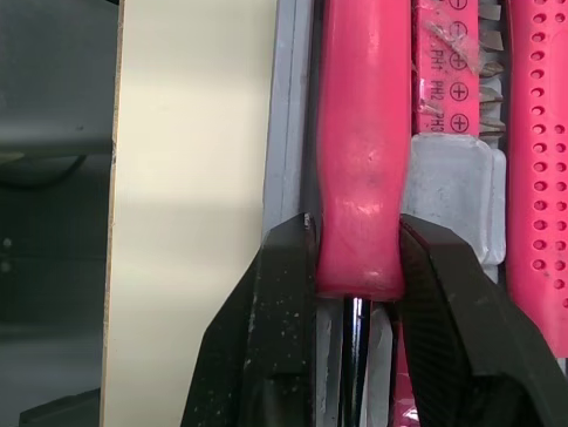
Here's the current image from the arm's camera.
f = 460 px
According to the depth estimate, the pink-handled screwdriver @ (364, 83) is 9.3cm from the camera.
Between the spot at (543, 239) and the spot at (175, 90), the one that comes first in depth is the spot at (543, 239).
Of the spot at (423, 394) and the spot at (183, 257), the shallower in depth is the spot at (423, 394).
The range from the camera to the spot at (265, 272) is 7.2cm.
